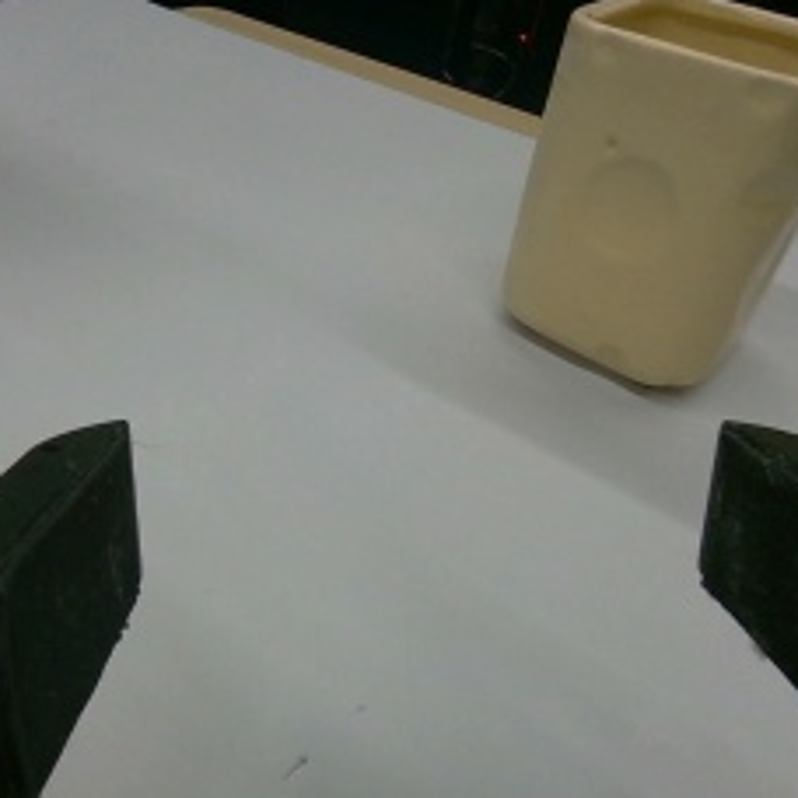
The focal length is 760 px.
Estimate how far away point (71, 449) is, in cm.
8.7
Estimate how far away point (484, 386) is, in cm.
26.5
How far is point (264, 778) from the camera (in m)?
0.156
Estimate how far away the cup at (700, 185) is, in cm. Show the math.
Physical size ~ 8.4 cm
Opposite edges: (545, 108), (792, 232)
Size in the image = sqrt((792 - 545)**2 + (232 - 108)**2) = 276 px
Depth = focal length * physical size / size in the image = 760 * 8.4 / 276 = 23.1 cm
